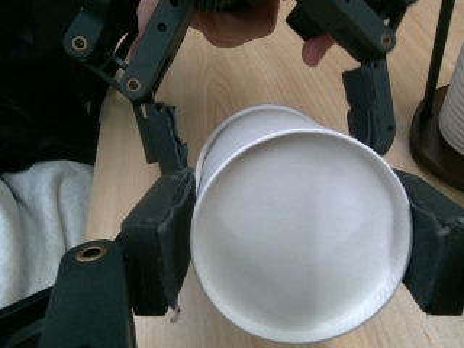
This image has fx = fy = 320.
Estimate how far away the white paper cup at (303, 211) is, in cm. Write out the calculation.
True span: about 5.2 cm
Edges: (245, 328), (342, 134)
Apparent span = sqrt((342 - 245)^2 + (328 - 134)^2) = 217 px
Distance = focal length * true span / apparent span = 320 * 5.2 / 217 = 7.7 cm
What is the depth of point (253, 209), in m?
0.076
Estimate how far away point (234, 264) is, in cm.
7.8
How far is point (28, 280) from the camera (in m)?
0.213
